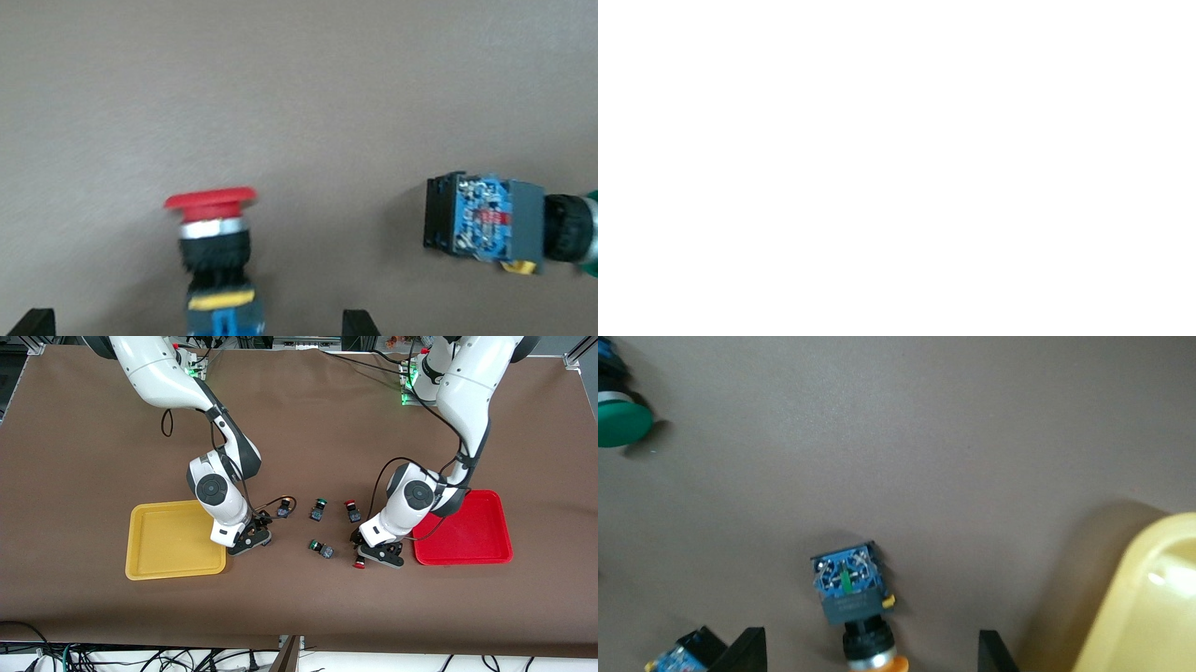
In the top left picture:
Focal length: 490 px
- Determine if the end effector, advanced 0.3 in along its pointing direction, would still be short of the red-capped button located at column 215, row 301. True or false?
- true
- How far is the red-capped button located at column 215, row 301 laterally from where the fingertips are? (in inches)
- 0.2 in to the right
